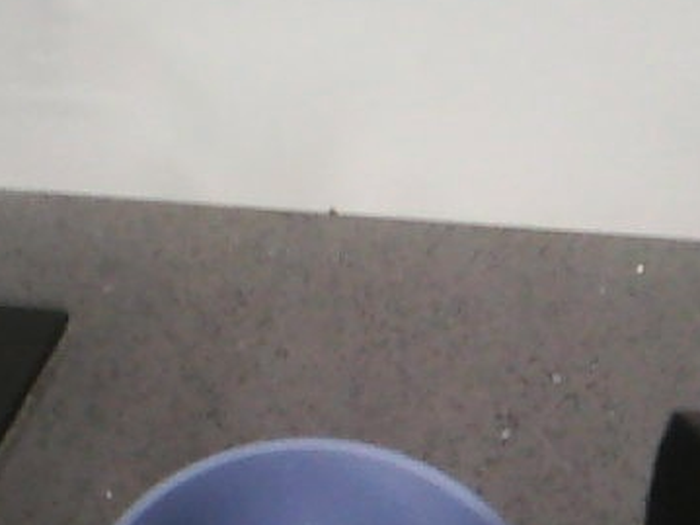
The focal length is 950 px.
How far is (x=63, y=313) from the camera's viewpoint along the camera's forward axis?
15.58 inches

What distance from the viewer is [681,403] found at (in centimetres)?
37.6

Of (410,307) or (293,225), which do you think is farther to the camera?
(293,225)

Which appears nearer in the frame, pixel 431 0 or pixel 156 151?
pixel 431 0

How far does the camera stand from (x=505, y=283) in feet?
1.43

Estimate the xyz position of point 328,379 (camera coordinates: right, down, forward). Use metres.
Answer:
(-0.009, 0.046, 0.378)

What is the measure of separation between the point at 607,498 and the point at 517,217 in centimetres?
18.5

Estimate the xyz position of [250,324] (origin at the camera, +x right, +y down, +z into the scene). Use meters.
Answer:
(-0.042, 0.027, 0.405)

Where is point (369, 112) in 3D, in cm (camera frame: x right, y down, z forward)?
(0.9, -7.3, 46.1)

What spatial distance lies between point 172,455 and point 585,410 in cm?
15.6

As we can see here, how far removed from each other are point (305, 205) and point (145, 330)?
12.7 cm

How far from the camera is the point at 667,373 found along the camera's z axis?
39.0 centimetres

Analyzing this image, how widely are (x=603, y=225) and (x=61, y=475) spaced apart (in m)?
0.29

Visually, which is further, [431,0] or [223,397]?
[431,0]

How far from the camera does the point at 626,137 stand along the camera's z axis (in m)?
0.46

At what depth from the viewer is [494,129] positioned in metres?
0.46

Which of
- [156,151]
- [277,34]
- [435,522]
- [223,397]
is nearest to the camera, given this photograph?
[435,522]

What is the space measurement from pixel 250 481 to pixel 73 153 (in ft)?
1.08

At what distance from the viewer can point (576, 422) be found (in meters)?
0.36

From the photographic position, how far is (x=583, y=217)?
48.4 cm

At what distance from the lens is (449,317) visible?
41.4 centimetres

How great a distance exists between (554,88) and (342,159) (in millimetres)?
107

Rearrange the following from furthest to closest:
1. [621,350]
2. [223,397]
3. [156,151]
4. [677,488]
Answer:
[156,151] → [621,350] → [223,397] → [677,488]
